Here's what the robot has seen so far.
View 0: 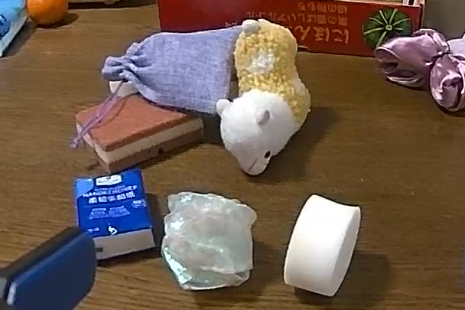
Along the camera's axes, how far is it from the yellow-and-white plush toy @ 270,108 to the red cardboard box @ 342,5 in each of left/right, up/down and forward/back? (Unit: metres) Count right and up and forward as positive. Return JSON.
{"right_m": 0.080, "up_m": 0.118, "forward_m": 0.192}

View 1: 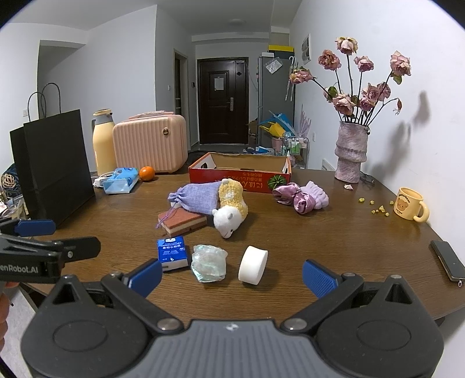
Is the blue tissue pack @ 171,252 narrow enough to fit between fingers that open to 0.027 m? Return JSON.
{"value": false}

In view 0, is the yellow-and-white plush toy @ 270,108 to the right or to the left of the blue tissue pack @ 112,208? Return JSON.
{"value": "right"}

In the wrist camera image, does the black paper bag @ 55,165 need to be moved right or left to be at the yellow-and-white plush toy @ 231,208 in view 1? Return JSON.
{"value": "right"}

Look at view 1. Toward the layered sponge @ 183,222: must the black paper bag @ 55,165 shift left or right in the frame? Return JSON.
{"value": "right"}

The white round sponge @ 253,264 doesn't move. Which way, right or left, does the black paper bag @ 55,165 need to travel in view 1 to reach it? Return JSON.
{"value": "right"}

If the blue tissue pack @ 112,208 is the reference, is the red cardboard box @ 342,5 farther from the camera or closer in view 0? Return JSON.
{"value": "farther"}

